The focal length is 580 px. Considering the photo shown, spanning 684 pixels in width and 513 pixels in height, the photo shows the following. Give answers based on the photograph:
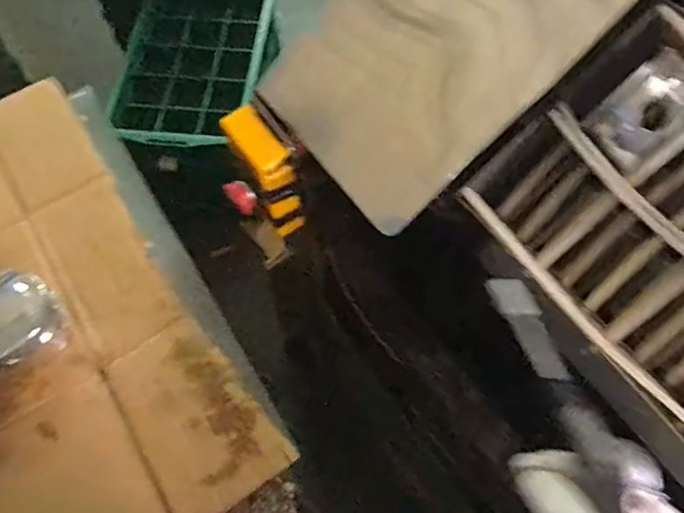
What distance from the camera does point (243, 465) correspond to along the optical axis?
0.52m

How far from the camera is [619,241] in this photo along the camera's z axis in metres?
0.50

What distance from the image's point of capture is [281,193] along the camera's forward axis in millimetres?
582

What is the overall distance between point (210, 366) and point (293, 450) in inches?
4.54

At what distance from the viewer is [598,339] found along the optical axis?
1.536 feet

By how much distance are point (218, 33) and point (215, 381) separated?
1.11 metres

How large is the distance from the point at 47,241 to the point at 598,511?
572 millimetres

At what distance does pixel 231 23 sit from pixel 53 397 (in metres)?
1.13

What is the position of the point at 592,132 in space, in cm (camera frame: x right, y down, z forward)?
(19.8, -9.8, 45.7)

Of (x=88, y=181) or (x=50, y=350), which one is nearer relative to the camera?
(x=50, y=350)

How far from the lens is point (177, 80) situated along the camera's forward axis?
4.472ft

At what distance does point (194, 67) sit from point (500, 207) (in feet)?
3.48

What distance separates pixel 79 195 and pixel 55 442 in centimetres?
26.4

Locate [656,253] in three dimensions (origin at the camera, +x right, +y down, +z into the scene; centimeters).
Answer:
(26.4, -0.3, 48.7)

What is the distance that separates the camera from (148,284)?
0.61m

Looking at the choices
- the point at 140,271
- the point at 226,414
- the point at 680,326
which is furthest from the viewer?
the point at 140,271

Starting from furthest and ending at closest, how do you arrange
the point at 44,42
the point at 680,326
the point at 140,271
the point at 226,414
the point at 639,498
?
the point at 44,42, the point at 140,271, the point at 226,414, the point at 680,326, the point at 639,498

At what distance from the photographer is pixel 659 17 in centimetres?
45.7

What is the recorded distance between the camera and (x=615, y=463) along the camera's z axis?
29.9 cm

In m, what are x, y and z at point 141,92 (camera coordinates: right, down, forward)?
(-0.458, -0.374, 1.321)

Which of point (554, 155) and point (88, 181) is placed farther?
point (88, 181)

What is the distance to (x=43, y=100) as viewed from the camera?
681mm

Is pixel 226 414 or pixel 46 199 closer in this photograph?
pixel 226 414
